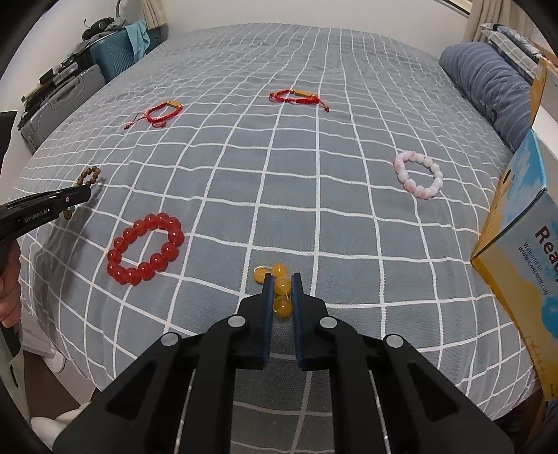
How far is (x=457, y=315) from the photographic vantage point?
4.69 inches

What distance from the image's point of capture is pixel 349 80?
37.7cm

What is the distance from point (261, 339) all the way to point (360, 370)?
0.113 ft

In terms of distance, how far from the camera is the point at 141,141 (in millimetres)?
232

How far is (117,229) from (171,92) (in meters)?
0.343

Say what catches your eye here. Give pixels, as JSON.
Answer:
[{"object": "amber bead bracelet", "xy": [281, 286]}, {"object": "yellow-blue box", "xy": [516, 224]}]

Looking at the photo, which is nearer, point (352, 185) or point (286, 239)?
point (286, 239)

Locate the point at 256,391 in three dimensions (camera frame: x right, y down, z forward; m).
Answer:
(-0.017, 0.095, 0.098)

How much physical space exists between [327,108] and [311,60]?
14.15 inches

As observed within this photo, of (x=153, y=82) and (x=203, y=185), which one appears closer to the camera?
(x=203, y=185)

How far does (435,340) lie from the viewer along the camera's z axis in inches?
4.33

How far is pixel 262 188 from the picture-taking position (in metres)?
0.183

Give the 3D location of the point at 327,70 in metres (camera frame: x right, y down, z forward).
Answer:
(0.104, -0.383, 0.415)

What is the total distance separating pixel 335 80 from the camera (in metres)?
0.366

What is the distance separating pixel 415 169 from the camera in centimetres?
20.6

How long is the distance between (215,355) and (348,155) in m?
0.209

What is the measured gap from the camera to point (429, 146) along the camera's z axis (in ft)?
0.768

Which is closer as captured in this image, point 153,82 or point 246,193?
point 246,193
